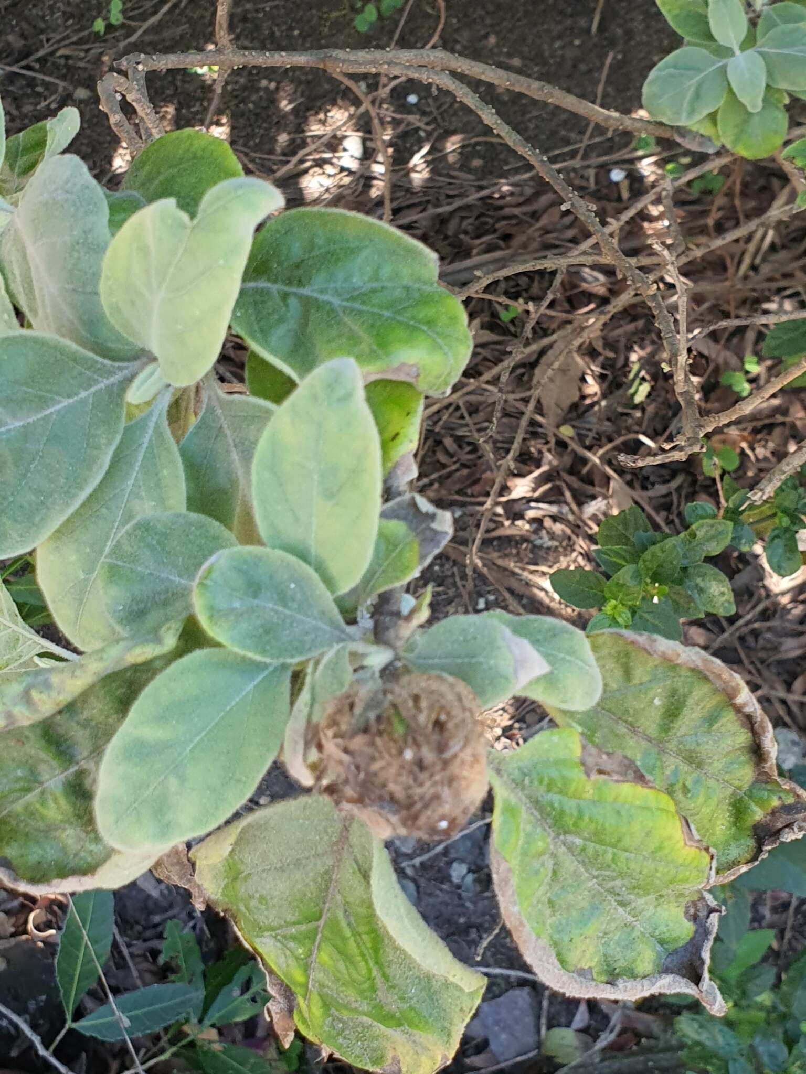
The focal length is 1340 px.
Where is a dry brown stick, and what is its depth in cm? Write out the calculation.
Location: (385, 65)
Endpoints: (127, 57), (673, 130)
Apparent size = sqrt((673 - 127)^2 + (130 - 57)^2) = 551 px
Physical size: about 34.0 cm
Depth = focal length * physical size / apparent size = 1340 * 34.0 / 551 = 82.7 cm
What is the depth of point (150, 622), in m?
0.56
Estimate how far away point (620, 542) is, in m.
0.98
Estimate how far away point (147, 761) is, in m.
0.52
